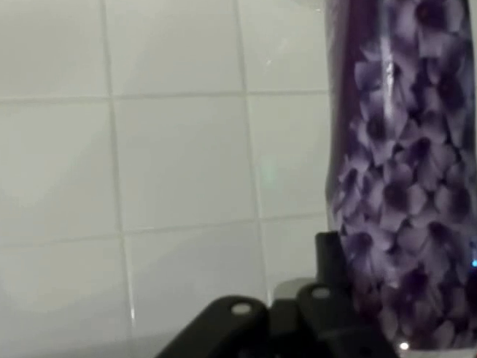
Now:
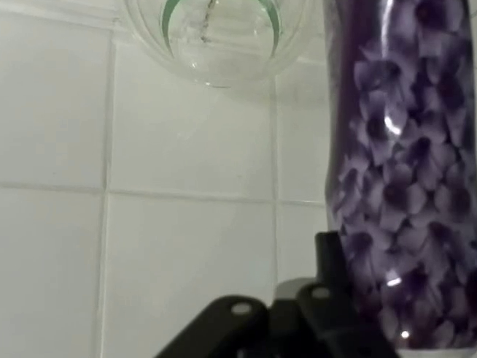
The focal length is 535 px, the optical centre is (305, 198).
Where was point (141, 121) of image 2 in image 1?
[263, 39]
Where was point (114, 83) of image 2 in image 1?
[240, 12]
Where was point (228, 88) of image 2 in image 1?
[320, 5]
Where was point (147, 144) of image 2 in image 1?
[269, 55]
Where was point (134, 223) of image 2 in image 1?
[268, 114]
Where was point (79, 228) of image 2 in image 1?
[233, 120]
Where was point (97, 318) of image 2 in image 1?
[254, 179]
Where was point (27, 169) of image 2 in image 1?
[195, 82]
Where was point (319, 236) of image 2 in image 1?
on the gripper
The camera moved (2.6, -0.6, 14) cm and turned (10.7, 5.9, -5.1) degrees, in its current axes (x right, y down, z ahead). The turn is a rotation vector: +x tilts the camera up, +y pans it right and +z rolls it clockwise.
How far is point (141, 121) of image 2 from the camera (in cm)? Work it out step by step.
In image 1: (263, 39)
Lens distortion: small
Without the rotation = (263, 39) rotated by (-10.7, -5.9, 5.1) degrees = (219, 136)
Disparity in x = 219 − 141 = 78 px
Pixels from centre = 219 − 305 = -86 px
Depth = (focal length × move right − pixels from centre × move ahead) / disparity = (535 × 2.6 − (-86) × 14) / 78 = (1391 − (-1204)) / 78 = 2595 / 78 = 33.3 cm
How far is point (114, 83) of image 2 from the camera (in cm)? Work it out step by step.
In image 1: (240, 12)
Lens distortion: small
Without the rotation = (240, 12) rotated by (-10.7, -5.9, 5.1) degrees = (200, 109)
Disparity in x = 200 − 114 = 86 px
Pixels from centre = 200 − 305 = -105 px
Depth = (focal length × move right − pixels from centre × move ahead) / disparity = (535 × 2.6 − (-105) × 14) / 86 = (1391 − (-1470)) / 86 = 2861 / 86 = 33.3 cm
